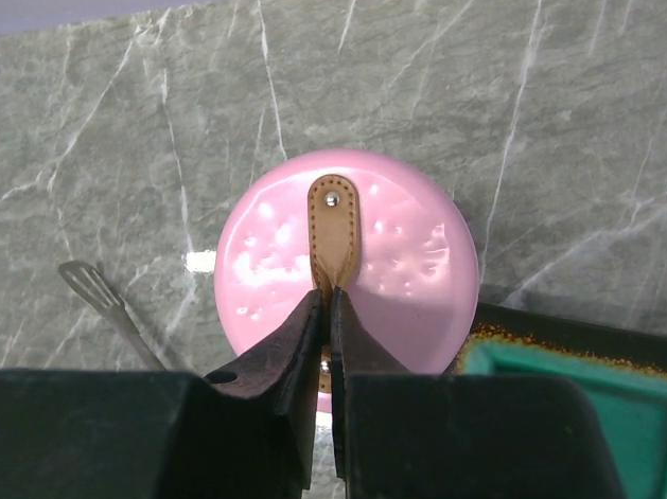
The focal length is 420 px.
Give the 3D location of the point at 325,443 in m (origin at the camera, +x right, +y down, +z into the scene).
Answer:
(-0.001, 0.025, 0.053)

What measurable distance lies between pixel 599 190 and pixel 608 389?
0.14 meters

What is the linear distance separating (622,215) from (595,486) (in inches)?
13.09

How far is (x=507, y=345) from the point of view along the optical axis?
29.4 centimetres

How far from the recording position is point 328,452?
0.06 meters

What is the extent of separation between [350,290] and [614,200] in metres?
0.25

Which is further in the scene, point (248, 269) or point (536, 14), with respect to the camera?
point (536, 14)

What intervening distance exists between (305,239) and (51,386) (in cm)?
12.9

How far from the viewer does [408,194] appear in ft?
0.51

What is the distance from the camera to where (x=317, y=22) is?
0.35 meters

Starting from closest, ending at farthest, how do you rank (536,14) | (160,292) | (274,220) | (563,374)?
1. (274,220)
2. (563,374)
3. (536,14)
4. (160,292)

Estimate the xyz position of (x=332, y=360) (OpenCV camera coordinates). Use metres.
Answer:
(0.000, 0.023, 0.088)

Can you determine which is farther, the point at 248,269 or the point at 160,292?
the point at 160,292

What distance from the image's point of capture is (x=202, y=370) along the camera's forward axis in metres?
0.36

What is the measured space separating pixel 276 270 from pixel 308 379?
75mm

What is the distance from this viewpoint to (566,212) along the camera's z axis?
0.30 metres

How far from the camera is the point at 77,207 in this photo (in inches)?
15.53

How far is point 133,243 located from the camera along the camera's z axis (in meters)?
0.38

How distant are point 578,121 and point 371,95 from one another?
15.8cm

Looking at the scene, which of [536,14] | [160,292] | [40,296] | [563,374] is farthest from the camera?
[40,296]

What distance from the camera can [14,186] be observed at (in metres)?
0.41

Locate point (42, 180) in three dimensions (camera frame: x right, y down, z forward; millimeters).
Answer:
(-280, -67, 404)

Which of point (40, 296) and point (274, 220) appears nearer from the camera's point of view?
point (274, 220)
